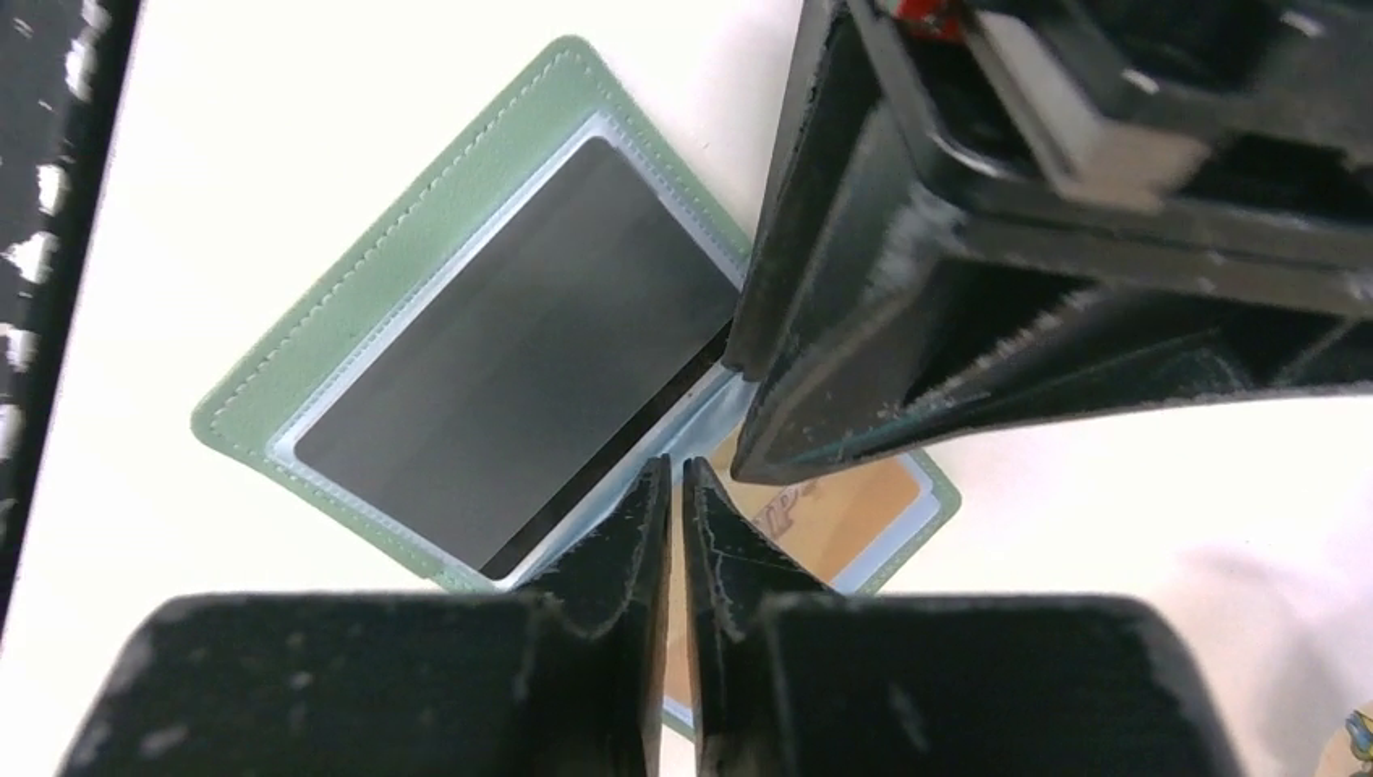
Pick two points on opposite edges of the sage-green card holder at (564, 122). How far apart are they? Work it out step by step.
True span ≈ 10.5 cm
Opposite edges: (352, 530), (696, 179)
Apparent span = √((696 − 352)² + (530 − 179)²) = 491 px
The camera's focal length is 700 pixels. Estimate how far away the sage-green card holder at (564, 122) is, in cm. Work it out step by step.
Depth = focal length × true span / apparent span = 700 × 10.5 / 491 = 15.0 cm
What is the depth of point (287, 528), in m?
0.15
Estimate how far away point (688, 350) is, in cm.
15.5
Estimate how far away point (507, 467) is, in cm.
15.1
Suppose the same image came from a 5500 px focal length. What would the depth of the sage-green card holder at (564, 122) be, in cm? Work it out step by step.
Depth = focal length × true span / apparent span = 5500 × 10.5 / 491 = 117.6 cm
